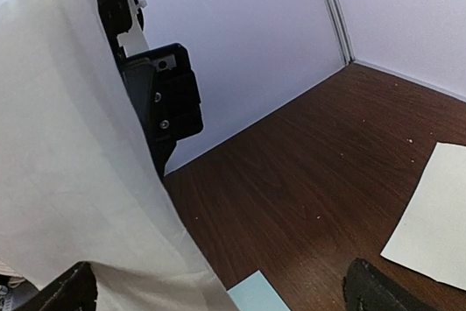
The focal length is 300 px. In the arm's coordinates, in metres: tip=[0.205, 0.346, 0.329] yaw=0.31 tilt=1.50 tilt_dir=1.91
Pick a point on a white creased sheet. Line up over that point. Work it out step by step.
White creased sheet: at (441, 239)
Where the gripper would land: below the image
Gap right in the image ≈ 0.204 m
Gap up in the image ≈ 0.142 m
Image right, in the arm's axes = (cos(yaw), sin(yaw)) = (cos(0.31), sin(0.31)) = (0.952, 0.305)
Image up, in the arm's axes = (-sin(yaw), cos(yaw)) = (-0.305, 0.952)
Move = gap right × image right + gap up × image up = 0.204 × (0.952, 0.305) + 0.142 × (-0.305, 0.952) = (0.151, 0.197) m
New position = tip + move = (0.205, 0.346) + (0.151, 0.197) = (0.356, 0.543) m
Distance to move = √(0.151² + 0.197²) = 0.248 m
Lined up before moving (within 0.02 m)? 0.248 ≥ 0.02, so no
